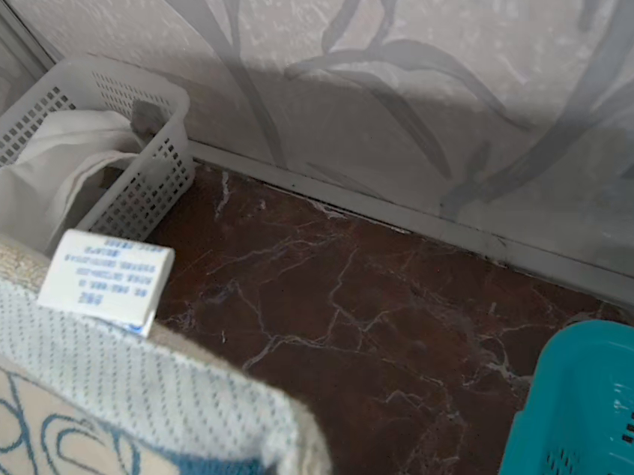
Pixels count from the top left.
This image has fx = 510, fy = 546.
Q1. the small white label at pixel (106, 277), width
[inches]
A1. 0.9 inches

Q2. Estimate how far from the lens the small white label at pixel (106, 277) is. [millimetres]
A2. 147 millimetres

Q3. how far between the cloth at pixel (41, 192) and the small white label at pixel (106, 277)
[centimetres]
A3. 38.7 centimetres

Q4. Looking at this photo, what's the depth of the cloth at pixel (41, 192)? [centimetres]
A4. 48.4 centimetres

